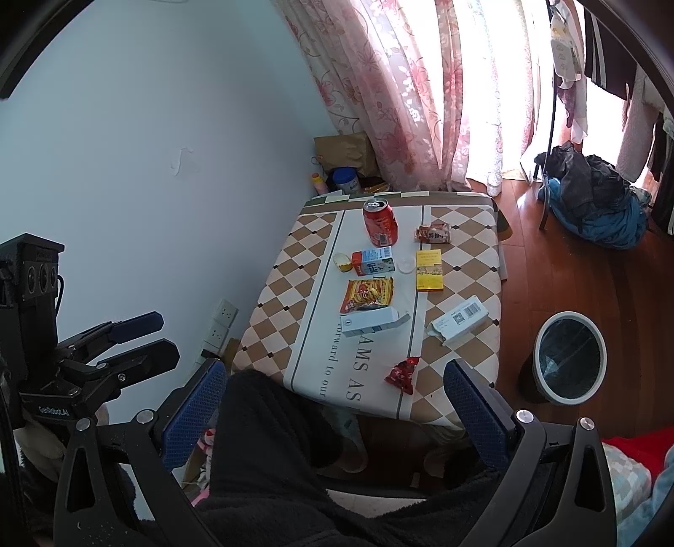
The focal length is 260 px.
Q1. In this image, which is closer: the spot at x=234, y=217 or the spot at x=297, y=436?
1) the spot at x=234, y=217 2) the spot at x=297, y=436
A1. 2

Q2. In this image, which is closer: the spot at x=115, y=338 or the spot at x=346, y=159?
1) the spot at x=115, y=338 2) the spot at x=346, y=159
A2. 1

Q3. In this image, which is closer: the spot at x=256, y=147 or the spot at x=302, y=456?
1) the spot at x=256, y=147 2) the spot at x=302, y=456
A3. 2

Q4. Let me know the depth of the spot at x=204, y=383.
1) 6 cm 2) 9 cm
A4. 2

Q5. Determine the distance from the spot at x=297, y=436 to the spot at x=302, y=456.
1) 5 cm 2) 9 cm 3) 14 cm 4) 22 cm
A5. 1

